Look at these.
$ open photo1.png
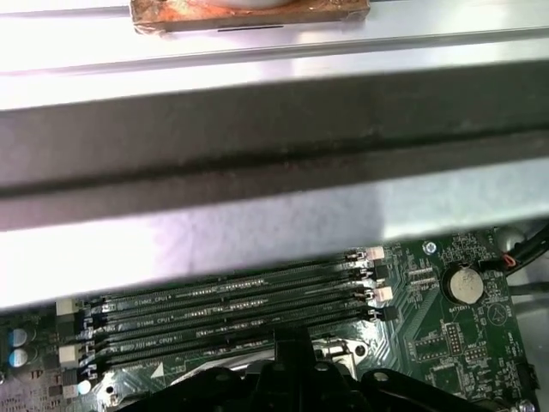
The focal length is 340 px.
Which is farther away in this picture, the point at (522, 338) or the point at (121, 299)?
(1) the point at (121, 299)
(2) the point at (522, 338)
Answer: (2)
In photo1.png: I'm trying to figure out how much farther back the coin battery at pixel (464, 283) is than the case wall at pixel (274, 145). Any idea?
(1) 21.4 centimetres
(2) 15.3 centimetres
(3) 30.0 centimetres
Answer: (2)
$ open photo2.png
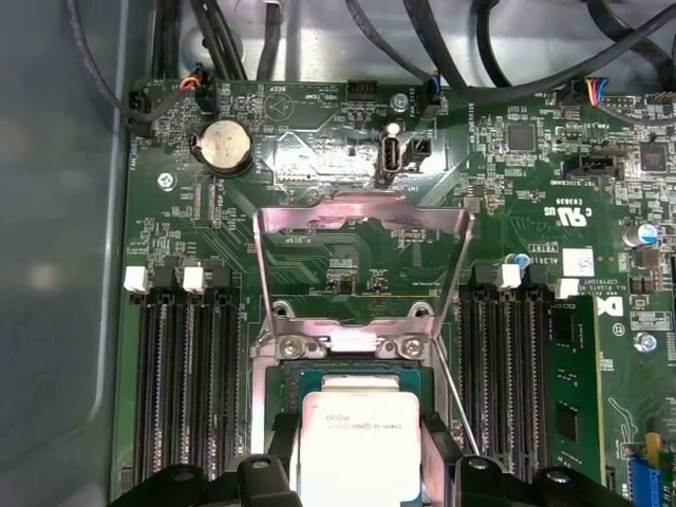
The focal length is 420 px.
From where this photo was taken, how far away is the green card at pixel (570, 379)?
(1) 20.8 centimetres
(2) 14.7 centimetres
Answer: (2)
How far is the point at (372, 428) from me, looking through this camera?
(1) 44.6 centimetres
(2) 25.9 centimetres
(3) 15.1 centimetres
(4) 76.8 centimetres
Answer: (3)
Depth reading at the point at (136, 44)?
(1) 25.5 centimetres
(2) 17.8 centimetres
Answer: (2)
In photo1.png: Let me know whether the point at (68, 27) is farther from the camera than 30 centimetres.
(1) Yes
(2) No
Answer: (2)
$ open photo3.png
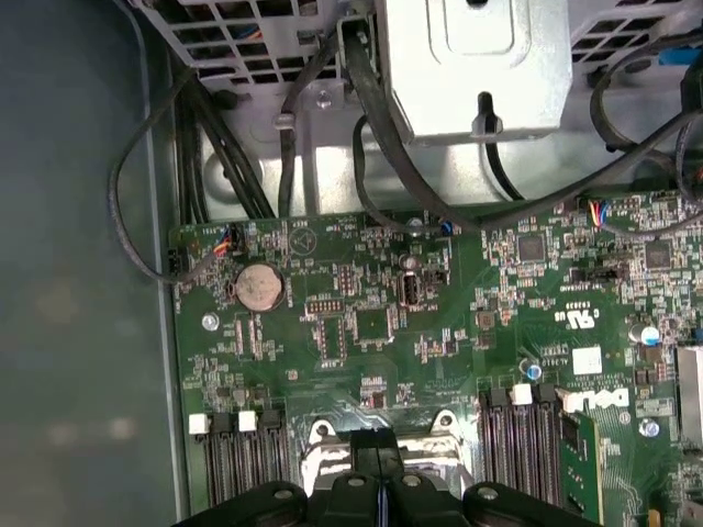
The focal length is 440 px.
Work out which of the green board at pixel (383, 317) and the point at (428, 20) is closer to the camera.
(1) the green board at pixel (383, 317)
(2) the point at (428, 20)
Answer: (2)
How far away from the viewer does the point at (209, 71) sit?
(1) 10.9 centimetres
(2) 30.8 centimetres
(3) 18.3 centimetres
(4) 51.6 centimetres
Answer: (3)
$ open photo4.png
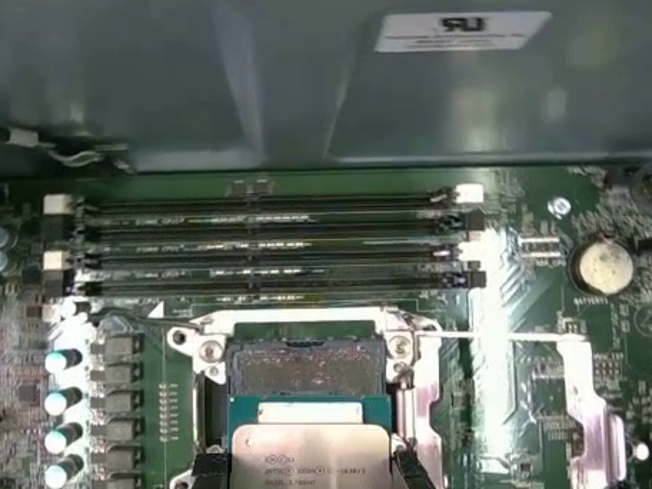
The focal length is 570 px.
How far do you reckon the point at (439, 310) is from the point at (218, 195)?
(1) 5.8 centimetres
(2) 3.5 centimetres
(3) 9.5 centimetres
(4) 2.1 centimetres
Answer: (3)
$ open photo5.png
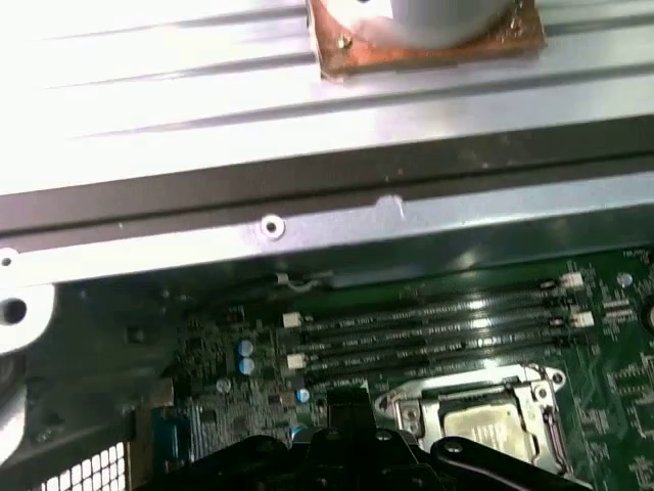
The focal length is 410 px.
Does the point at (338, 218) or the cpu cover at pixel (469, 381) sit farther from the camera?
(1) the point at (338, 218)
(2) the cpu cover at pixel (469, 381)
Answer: (2)
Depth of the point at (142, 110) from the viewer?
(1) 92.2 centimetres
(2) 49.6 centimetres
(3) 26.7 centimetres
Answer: (3)
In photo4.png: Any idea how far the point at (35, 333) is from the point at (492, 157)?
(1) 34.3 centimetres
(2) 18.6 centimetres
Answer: (2)
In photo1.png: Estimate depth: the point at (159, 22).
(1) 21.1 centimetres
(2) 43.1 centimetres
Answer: (1)
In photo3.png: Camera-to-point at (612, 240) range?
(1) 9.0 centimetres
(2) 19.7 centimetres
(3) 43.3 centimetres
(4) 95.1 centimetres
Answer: (2)
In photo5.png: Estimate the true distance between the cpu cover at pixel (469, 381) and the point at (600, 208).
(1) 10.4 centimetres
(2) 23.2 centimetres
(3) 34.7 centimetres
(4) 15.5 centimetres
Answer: (4)
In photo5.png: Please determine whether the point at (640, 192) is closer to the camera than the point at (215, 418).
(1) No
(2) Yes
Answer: (2)
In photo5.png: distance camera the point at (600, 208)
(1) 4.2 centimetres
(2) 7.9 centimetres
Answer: (2)
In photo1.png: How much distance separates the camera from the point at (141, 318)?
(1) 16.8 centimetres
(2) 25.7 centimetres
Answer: (1)
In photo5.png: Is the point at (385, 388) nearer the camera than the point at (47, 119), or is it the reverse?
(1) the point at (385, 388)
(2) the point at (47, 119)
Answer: (1)
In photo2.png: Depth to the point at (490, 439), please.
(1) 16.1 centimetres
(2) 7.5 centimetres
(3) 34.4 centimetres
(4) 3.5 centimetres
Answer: (1)
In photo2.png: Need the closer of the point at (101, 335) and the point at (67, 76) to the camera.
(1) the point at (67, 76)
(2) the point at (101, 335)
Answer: (1)
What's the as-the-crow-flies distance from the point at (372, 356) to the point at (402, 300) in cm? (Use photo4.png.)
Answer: 2.4 centimetres
